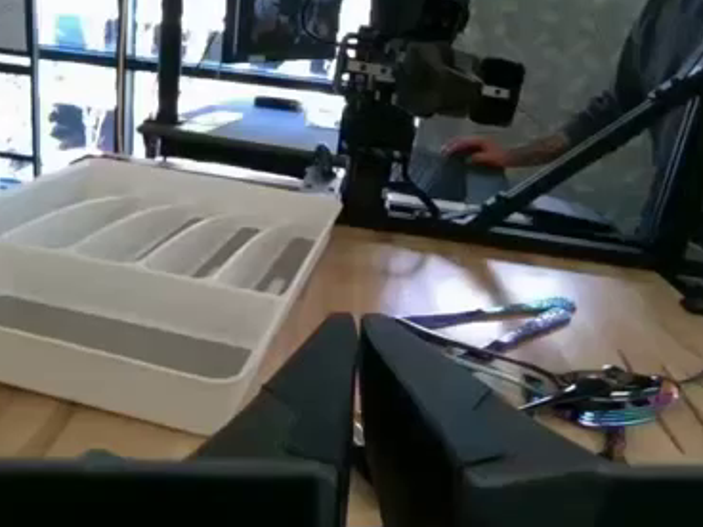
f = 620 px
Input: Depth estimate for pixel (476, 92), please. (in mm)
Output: 552 millimetres.
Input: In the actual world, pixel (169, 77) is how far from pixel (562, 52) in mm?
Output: 1451 millimetres.
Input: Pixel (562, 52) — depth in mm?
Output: 2155 millimetres.
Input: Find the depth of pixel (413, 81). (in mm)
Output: 543 millimetres.
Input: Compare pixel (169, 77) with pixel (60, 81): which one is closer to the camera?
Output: Pixel (169, 77).
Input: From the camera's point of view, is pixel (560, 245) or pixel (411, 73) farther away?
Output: Pixel (560, 245).
